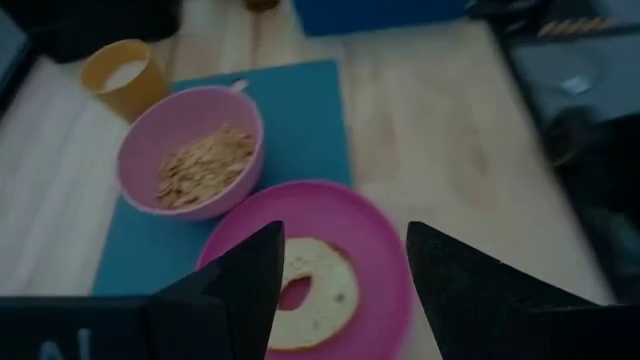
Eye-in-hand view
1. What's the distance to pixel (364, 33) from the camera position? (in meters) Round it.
0.48 meters
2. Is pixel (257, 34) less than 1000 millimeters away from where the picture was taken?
yes
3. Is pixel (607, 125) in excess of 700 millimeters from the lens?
no
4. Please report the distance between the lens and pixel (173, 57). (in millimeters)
507 millimeters
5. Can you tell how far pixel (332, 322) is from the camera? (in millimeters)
261 millimeters
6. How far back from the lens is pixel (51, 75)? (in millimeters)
527 millimeters
